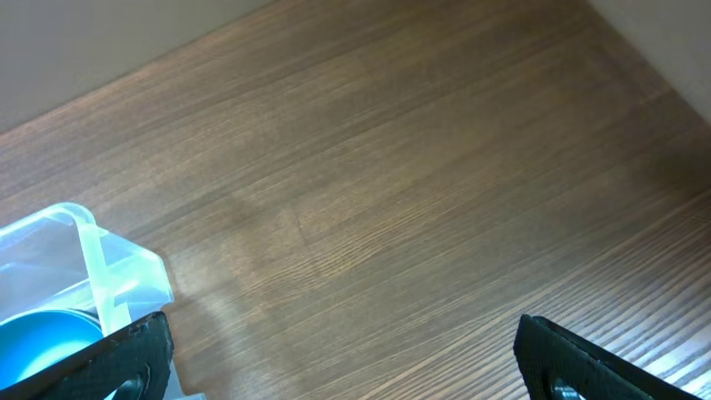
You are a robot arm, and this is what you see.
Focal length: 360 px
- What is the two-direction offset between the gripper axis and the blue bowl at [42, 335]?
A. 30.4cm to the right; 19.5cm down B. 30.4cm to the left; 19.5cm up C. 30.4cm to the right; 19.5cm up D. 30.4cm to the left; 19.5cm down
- D
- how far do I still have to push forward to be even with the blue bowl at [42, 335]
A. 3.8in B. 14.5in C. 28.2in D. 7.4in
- D
